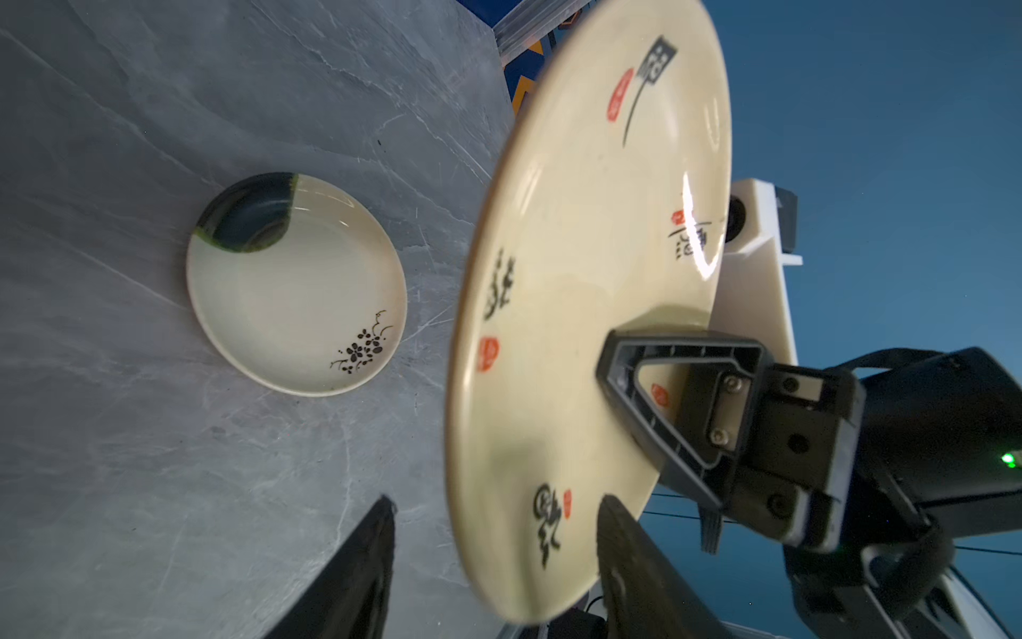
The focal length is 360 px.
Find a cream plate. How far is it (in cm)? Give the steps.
Position in the image: (296, 276)
Opposite edges: (212, 341), (382, 228)
Size in the image = √((382 - 212)² + (341 - 228)²) = 204 px
Physical size ≈ 14.6 cm
Depth = focal length × physical size / size in the image = 360 × 14.6 / 204 = 25.8 cm
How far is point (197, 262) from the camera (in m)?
0.210
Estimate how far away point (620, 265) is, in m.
0.116
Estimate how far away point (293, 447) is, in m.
0.244
